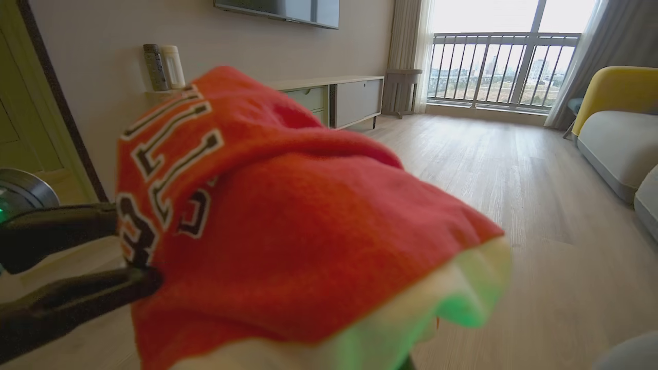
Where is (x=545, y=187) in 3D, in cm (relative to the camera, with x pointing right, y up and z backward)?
(121.2, -2.1, -139.3)

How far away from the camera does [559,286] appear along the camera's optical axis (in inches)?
30.32

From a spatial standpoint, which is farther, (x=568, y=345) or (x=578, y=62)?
(x=578, y=62)

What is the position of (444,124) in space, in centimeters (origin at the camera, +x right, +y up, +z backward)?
(130.6, 67.1, -283.8)

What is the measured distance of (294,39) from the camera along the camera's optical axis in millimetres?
1871

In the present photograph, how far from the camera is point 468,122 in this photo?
293.7 centimetres

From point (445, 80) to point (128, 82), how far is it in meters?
3.551

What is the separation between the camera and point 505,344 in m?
0.613

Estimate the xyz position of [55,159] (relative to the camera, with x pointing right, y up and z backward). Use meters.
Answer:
(-1.044, 0.096, -0.933)

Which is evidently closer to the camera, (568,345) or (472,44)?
(568,345)

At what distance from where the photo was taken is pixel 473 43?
318.2 cm

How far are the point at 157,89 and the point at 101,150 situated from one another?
36.7 centimetres

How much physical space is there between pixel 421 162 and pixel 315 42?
50.73 inches

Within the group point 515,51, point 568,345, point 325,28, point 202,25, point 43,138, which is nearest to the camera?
point 568,345

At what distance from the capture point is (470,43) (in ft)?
10.485

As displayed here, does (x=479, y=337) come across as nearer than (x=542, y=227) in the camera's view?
Yes

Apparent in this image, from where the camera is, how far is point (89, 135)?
3.338 feet

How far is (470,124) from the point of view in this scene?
283.5 centimetres

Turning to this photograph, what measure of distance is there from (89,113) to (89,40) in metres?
0.284

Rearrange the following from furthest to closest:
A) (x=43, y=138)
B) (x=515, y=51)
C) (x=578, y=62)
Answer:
(x=515, y=51), (x=578, y=62), (x=43, y=138)

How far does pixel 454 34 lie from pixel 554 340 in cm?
370.2

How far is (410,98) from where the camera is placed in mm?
3253

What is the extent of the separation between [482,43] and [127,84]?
12.252ft
